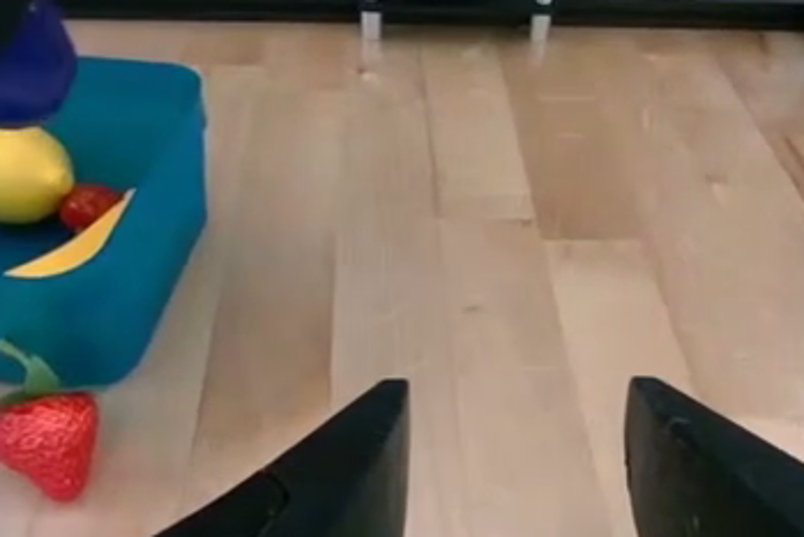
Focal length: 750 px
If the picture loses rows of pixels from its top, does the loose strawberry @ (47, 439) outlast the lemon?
yes

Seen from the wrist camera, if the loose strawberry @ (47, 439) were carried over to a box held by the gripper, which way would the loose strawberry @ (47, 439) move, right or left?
right

